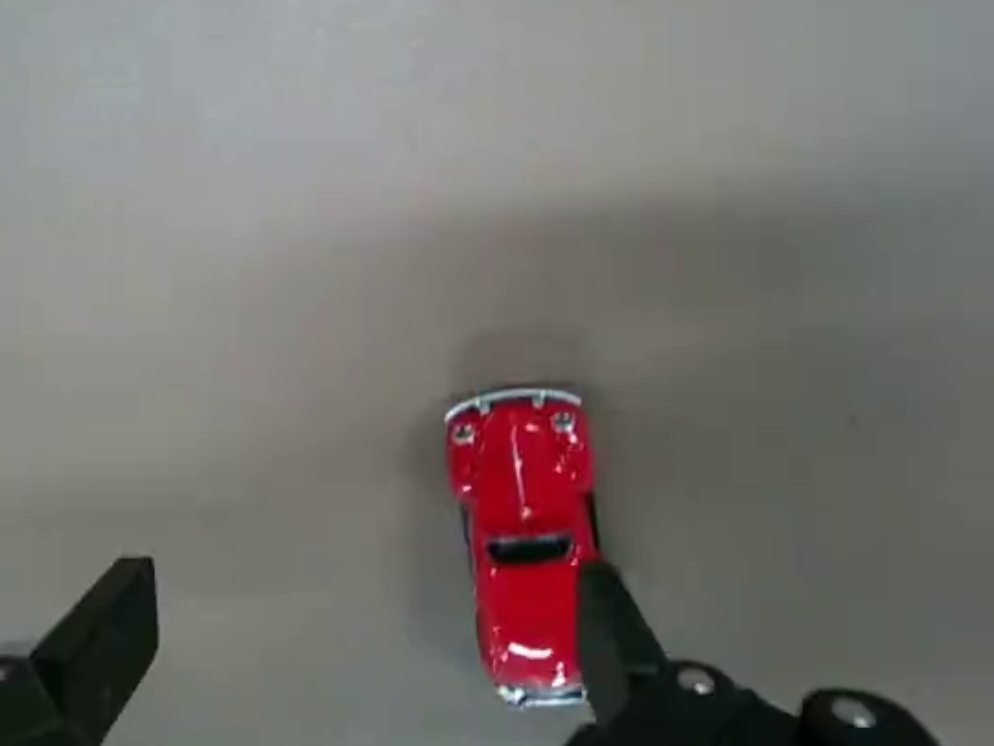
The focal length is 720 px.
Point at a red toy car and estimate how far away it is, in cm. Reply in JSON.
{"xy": [518, 441], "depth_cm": 21.7}
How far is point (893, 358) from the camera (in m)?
0.22
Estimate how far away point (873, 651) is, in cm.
24.5
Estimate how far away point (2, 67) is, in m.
0.23
